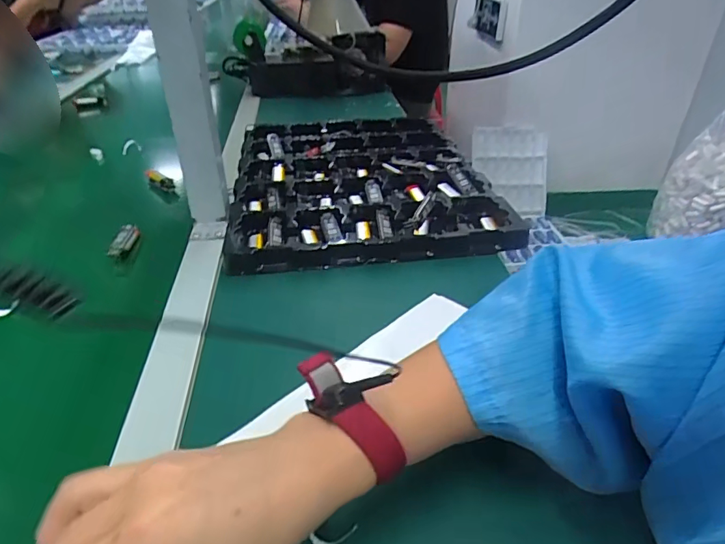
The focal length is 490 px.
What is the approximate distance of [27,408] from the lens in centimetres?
83.3

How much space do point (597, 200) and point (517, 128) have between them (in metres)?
0.606

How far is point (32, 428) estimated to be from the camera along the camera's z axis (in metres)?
0.846

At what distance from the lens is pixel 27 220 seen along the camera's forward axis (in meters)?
1.016

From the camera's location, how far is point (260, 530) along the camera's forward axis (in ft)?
0.705

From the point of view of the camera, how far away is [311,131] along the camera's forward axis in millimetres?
850

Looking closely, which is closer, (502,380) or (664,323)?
(664,323)

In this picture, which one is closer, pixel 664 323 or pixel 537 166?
pixel 664 323

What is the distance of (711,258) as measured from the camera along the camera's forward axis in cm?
23.8

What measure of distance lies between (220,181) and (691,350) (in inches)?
19.73

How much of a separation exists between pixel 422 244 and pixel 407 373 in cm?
25.5

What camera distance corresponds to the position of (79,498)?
22.1 cm

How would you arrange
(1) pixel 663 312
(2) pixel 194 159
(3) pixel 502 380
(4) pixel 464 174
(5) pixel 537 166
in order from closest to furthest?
(1) pixel 663 312 → (3) pixel 502 380 → (2) pixel 194 159 → (4) pixel 464 174 → (5) pixel 537 166

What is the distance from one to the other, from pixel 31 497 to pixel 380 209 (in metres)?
0.822

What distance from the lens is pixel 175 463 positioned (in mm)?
222

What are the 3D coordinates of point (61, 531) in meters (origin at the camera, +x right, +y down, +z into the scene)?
(-0.131, 0.113, 0.213)

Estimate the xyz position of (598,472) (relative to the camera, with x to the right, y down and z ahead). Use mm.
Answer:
(136, 116, 281)

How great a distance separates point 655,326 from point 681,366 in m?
0.020

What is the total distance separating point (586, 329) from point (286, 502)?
17.1 cm

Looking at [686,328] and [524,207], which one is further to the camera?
[524,207]

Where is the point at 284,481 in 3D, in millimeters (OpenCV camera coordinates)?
(-36, 97, 227)

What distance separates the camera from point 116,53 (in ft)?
5.451

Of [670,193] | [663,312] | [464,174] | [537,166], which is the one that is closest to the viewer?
[663,312]
